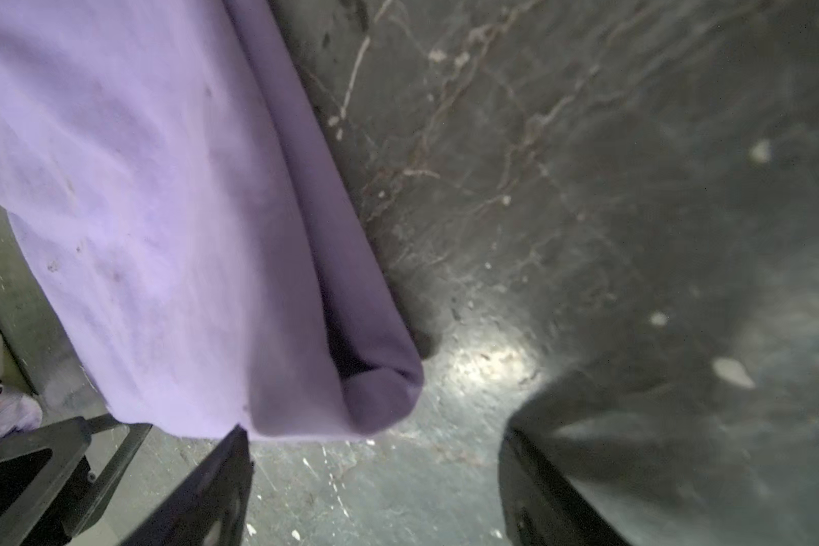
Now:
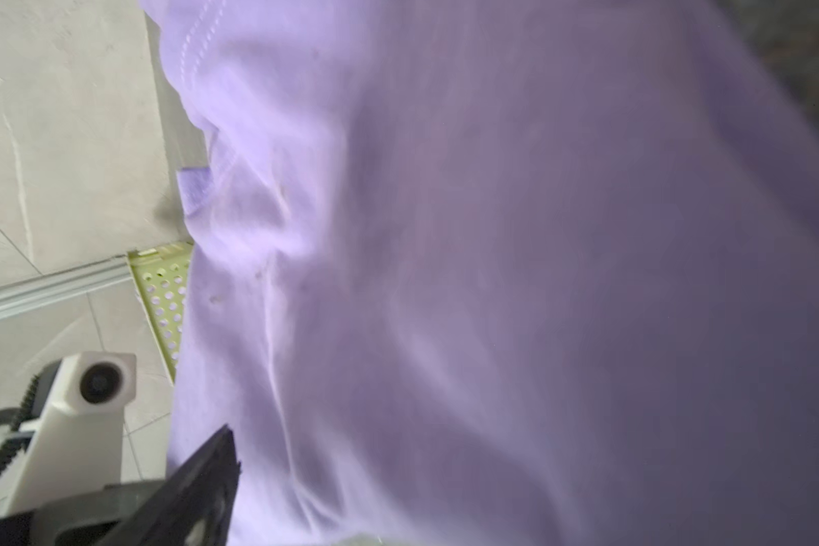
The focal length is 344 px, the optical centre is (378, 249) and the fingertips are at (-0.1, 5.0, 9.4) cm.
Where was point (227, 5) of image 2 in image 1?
out of view
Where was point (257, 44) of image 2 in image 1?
[25, 47]
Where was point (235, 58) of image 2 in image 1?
out of view
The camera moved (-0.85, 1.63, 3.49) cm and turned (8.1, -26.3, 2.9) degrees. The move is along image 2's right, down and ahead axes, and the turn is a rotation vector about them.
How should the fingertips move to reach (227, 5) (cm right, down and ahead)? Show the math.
Match in image 1: out of view, so can't triangulate
Estimated depth ≈ 9.6 cm
Right of the camera ≈ -4.2 cm
Down from the camera ≈ -6.4 cm
From the fingertips = (right, down, depth) - fingertips = (-4.2, -6.4, 9.6) - (-0.1, 5.0, 9.4) = (-4.1, -11.4, 0.2) cm
Is that point where the fingertips would close? no
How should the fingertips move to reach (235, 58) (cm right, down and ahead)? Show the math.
Match in image 1: out of view, so can't triangulate
Estimated depth ≈ 9.8 cm
Right of the camera ≈ -4.1 cm
Down from the camera ≈ -5.1 cm
From the fingertips = (right, down, depth) - fingertips = (-4.1, -5.1, 9.8) - (-0.1, 5.0, 9.4) = (-4.0, -10.1, 0.4) cm
Is that point where the fingertips would close? no
